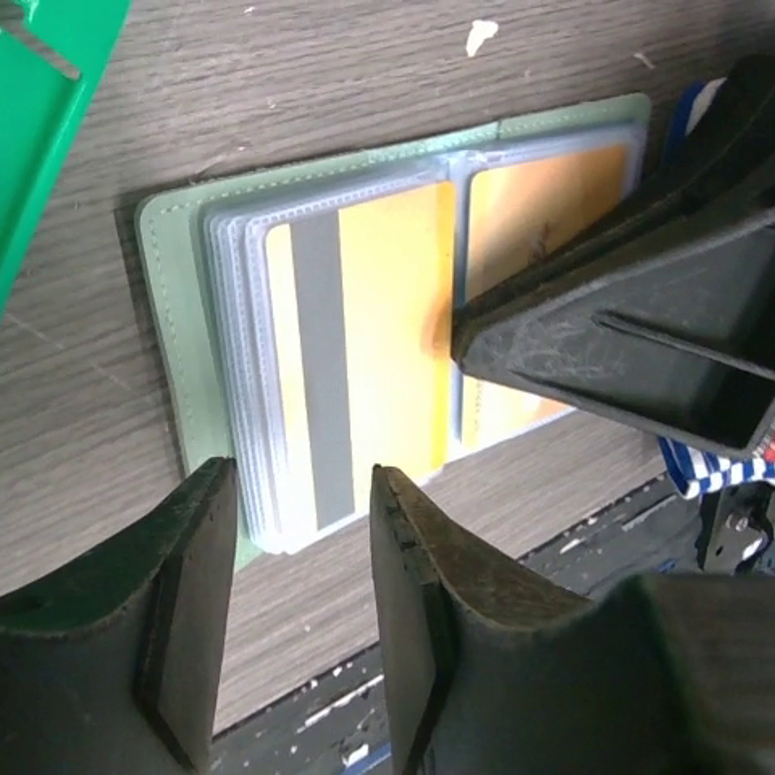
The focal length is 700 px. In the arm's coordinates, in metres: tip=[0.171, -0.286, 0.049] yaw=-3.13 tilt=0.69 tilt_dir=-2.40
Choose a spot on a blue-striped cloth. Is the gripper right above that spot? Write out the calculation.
Blue-striped cloth: at (703, 472)
Where the gripper would land: (253, 435)
Offset right in the image ≈ 0.189 m
Offset up in the image ≈ -0.065 m
Image right, in the arm's axes = (cos(yaw), sin(yaw)) = (cos(-3.13), sin(-3.13)) = (-1.000, -0.012)
Image up, in the arm's axes = (-sin(yaw), cos(yaw)) = (0.012, -1.000)
Move = offset right × image right + offset up × image up = 0.189 × (-1.000, -0.012) + (-0.065) × (0.012, -1.000) = (-0.190, 0.063) m
Goal = tip + move = (0.171, -0.286) + (-0.190, 0.063) = (-0.019, -0.223) m
Distance to move = √((-0.190)² + 0.063²) = 0.200 m
Lined up (within 0.02 m)? 0.200 ≥ 0.02, so no
